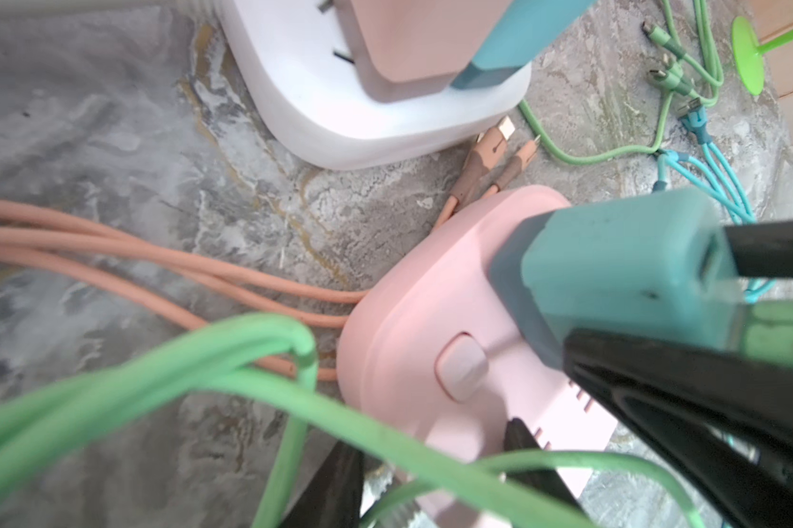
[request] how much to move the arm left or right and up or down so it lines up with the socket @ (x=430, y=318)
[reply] Left 0.0 centimeters and up 3.6 centimeters.
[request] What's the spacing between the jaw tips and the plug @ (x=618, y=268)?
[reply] ~6.9 centimeters.
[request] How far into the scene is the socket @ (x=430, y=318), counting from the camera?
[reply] ~8.4 centimeters.
